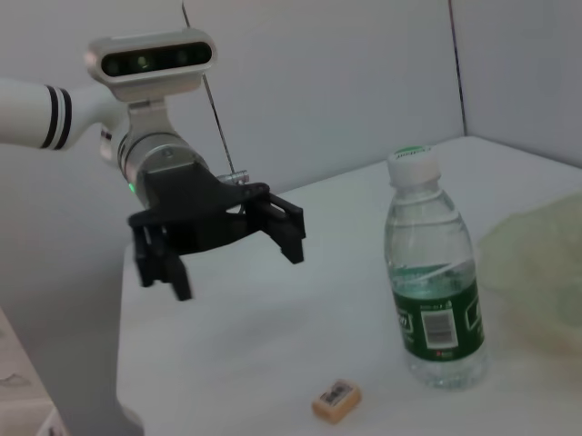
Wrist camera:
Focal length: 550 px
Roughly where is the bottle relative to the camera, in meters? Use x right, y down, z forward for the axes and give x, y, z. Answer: [0.095, 0.062, 0.377]
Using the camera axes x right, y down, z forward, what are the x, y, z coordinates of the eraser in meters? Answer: [0.028, 0.133, 0.405]
